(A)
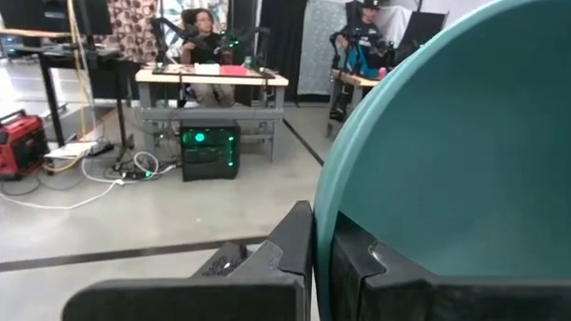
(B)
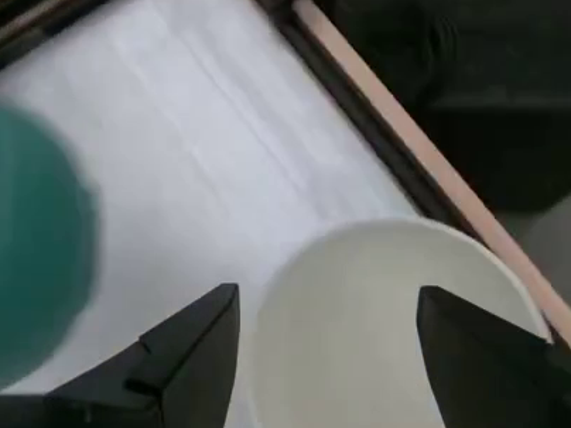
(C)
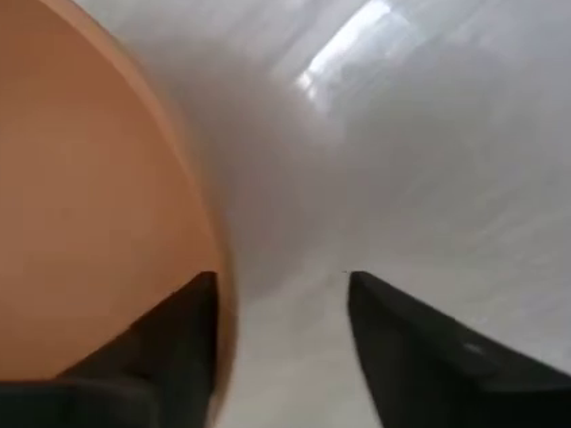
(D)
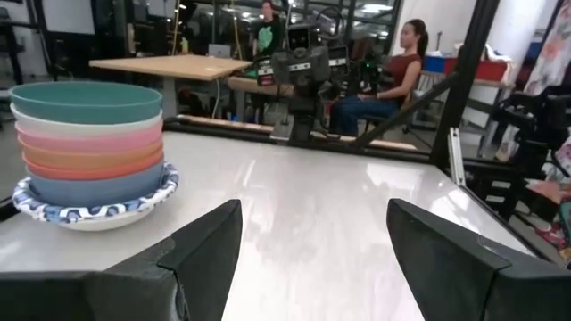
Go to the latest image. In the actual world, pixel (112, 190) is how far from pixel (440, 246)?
Estimated: 0.37 m.

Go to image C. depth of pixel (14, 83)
The depth is 0.13 m.

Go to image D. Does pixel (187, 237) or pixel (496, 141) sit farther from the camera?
Pixel (496, 141) sits farther back.

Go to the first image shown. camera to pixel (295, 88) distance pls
About 3.88 m from the camera.

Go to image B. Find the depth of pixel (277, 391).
Roughly 0.26 m.

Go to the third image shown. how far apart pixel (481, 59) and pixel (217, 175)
Approximately 0.09 m.

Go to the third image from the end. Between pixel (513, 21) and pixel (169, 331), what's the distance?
Close to 0.80 m.

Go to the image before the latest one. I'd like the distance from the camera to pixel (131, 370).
Maybe 0.06 m.

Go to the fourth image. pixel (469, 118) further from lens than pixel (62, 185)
Yes

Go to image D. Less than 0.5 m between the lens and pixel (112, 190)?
Yes

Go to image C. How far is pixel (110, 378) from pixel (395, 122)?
My estimate is 0.11 m.

